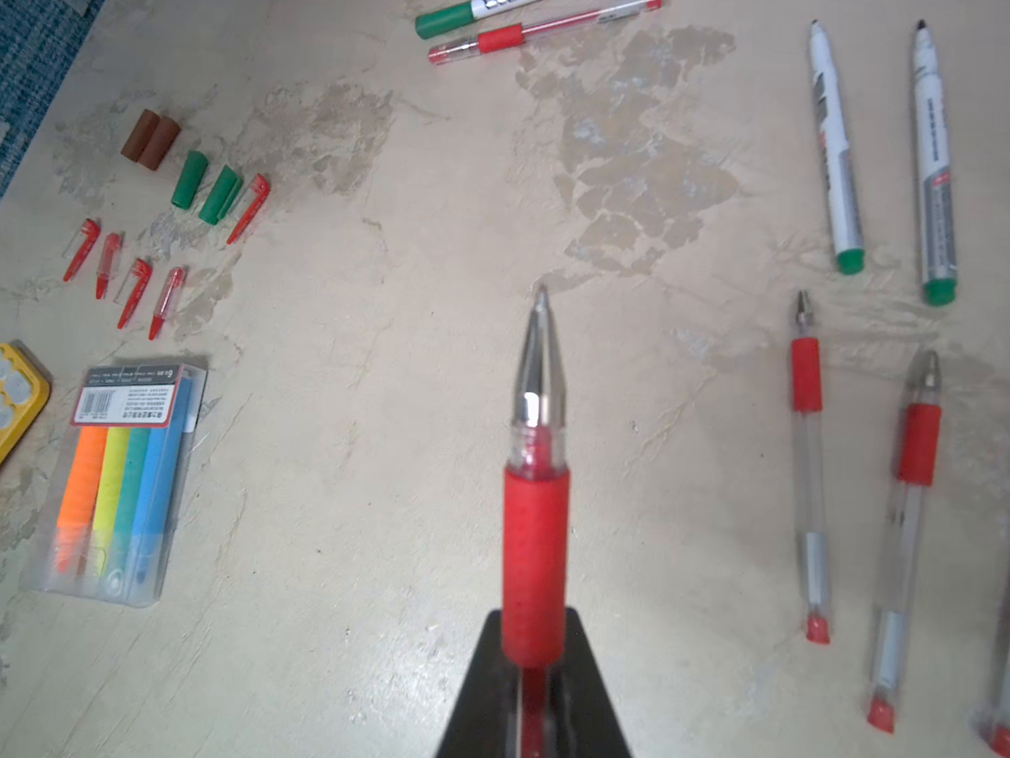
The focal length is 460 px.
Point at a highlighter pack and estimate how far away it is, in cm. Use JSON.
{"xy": [106, 524], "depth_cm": 28.1}
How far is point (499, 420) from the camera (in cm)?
24.0
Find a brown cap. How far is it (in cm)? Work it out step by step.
Position in the image: (147, 123)
Opposite edges: (128, 158), (153, 112)
Size in pixels = √((153 − 128)² + (158 − 112)²) = 52 px
Real size ≈ 4.2 cm
Distance = focal length × real size / size in pixels = 460 × 4.2 / 52 = 37.2 cm
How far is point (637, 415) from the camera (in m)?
0.22
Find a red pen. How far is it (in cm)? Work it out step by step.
Position in the image: (174, 283)
Opposite edges: (153, 339), (181, 267)
Size in pixels = √((181 − 153)² + (339 − 267)²) = 77 px
Real size ≈ 5.2 cm
Distance = focal length × real size / size in pixels = 460 × 5.2 / 77 = 31.1 cm
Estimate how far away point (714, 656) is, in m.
0.19
